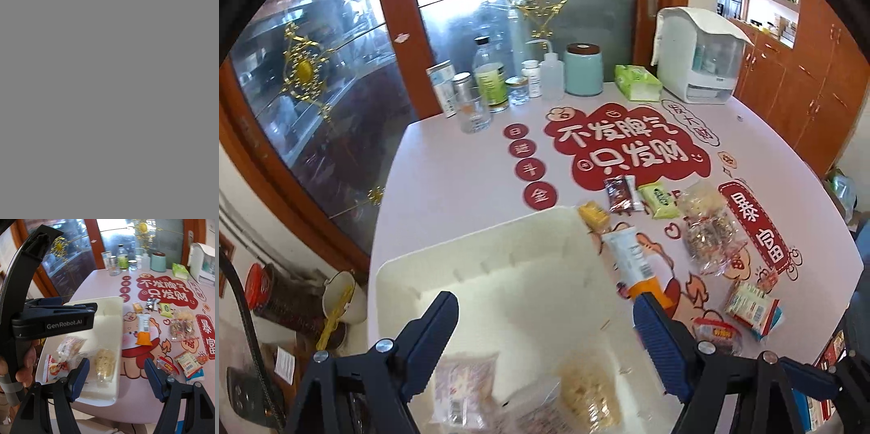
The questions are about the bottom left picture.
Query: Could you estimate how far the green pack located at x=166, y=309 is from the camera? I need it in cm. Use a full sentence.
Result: Relative to the camera, the green pack located at x=166, y=309 sits at a depth of 34cm.
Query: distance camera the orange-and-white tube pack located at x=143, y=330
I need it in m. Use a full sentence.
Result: The orange-and-white tube pack located at x=143, y=330 is at a depth of 0.31m.
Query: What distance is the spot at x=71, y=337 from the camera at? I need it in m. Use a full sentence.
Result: The distance between the lens and the spot at x=71, y=337 is 0.34m.
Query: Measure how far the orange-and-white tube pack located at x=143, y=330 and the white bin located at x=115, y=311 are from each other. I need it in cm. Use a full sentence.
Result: The direct distance between the orange-and-white tube pack located at x=143, y=330 and the white bin located at x=115, y=311 works out to 13cm.
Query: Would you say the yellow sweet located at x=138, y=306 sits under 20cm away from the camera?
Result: Nope.
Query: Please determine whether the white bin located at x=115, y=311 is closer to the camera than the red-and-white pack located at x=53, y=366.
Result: Nope.
